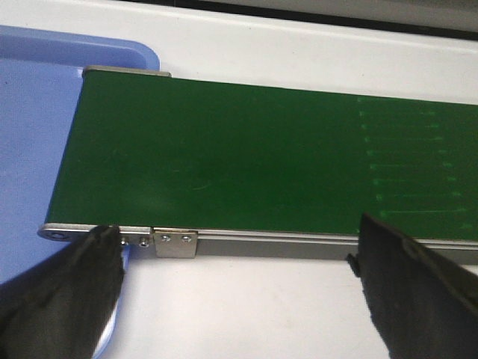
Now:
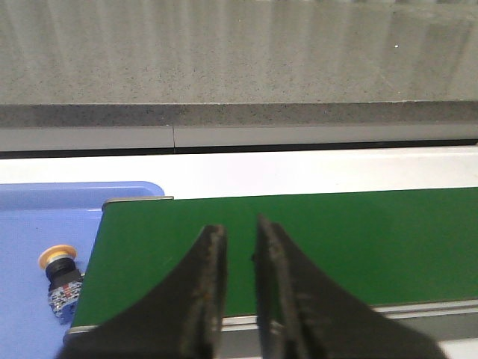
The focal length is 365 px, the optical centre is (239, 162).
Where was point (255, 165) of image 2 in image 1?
[269, 38]
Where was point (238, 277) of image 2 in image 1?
[236, 186]
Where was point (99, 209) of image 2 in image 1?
[79, 71]
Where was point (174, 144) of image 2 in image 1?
out of view
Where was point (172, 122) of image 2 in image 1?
out of view
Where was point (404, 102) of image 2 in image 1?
out of view
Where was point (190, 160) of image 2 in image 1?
[192, 18]
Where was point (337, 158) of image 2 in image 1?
[367, 43]
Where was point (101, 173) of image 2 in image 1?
[82, 19]
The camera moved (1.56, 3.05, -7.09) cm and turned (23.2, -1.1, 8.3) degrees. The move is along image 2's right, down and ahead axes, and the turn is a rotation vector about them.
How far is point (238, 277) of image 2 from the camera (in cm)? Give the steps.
In image 1: (236, 186)
Lens distortion: small
Without the rotation = (236, 186) rotated by (-23.2, 1.1, -8.3) degrees = (259, 347)
Disparity in y = 347 - 277 = 70 px
Pixels from centre = 347 - 162 = 185 px
Depth = (focal length * move down - pixels from centre * move ahead) / disparity = (365 * 3.05 - 185 * (-7.09)) / 70 = (1113.25 - (-1311.65)) / 70 = 2424.9 / 70 = 34.6 cm
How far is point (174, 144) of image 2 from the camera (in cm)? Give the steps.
In image 1: out of view, so can't triangulate
Depth by eye ≈ 60.7 cm
